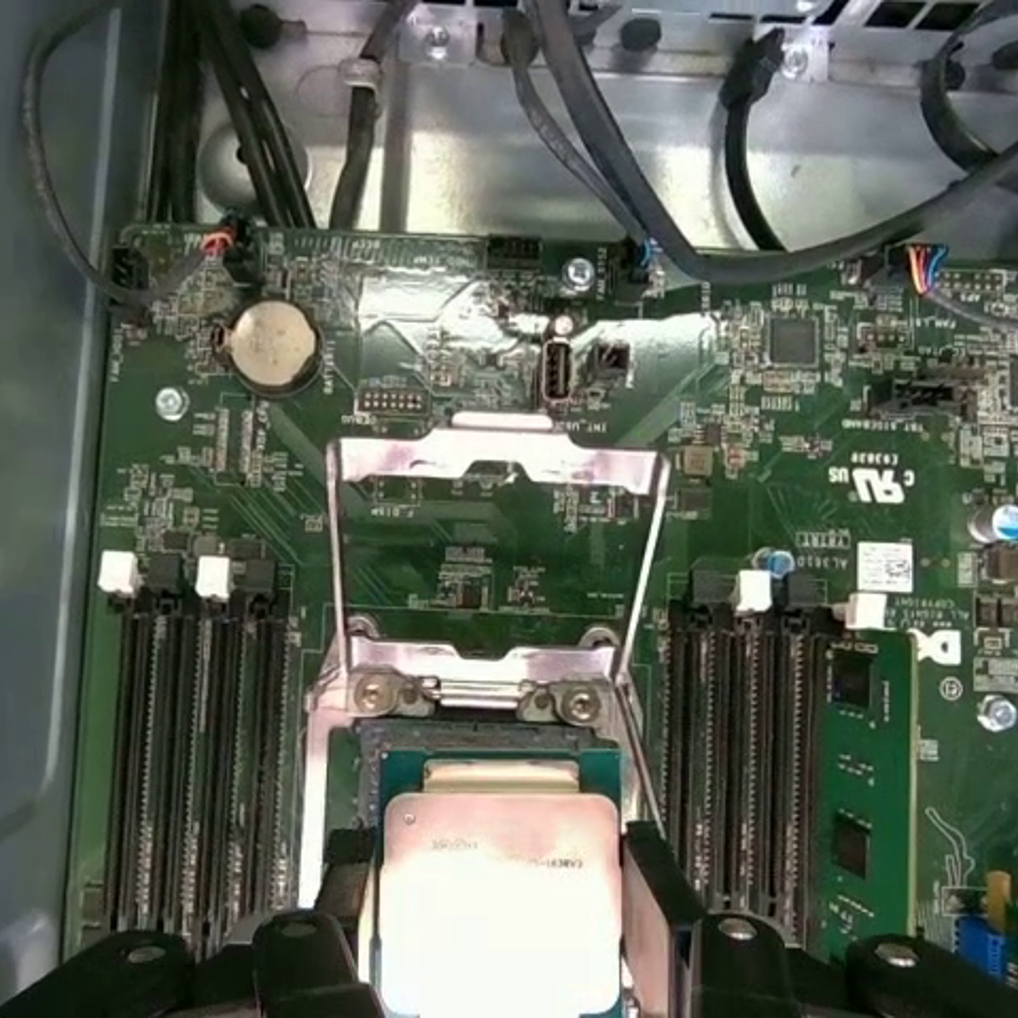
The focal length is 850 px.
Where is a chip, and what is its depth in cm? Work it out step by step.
Pixel: (851, 838)
Endpoints: (851, 819), (851, 872)
Size in the image = 872 - 819 = 53 px
Physical size ≈ 1.1 cm
Depth = focal length · physical size / size in the image = 850 · 1.1 / 53 = 17.6 cm
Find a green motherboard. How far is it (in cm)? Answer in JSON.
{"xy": [857, 747], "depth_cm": 17.4}
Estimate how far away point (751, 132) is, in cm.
21.8
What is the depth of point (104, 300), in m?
0.196
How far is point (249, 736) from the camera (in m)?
0.189
